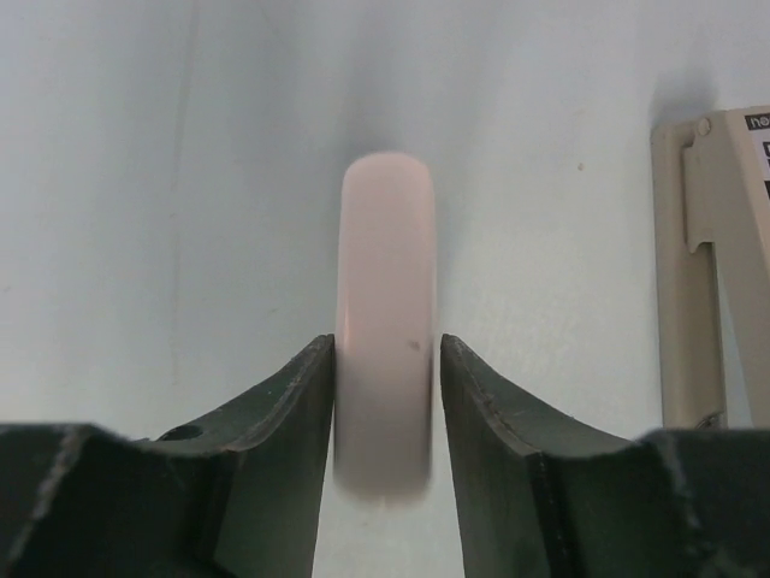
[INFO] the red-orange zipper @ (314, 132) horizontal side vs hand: No red-orange zipper in view.
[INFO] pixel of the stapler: (674, 289)
